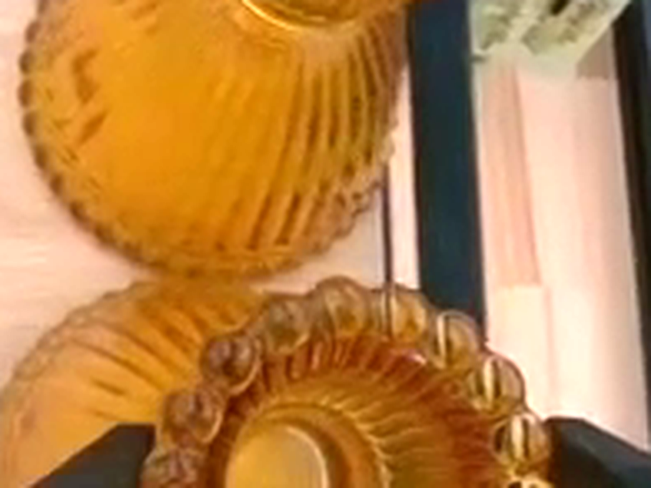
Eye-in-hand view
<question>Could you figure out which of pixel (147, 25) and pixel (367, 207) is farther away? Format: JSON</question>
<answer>{"result": "pixel (367, 207)"}</answer>
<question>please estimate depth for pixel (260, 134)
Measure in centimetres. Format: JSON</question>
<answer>{"result_cm": 16.6}</answer>
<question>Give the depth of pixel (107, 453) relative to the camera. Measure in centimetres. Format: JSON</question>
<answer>{"result_cm": 9.3}</answer>
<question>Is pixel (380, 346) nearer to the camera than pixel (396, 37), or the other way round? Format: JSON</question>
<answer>{"result": "pixel (380, 346)"}</answer>
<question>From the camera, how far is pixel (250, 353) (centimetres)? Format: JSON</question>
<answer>{"result_cm": 10.1}</answer>
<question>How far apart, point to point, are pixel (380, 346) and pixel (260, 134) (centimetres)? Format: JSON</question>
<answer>{"result_cm": 6.8}</answer>
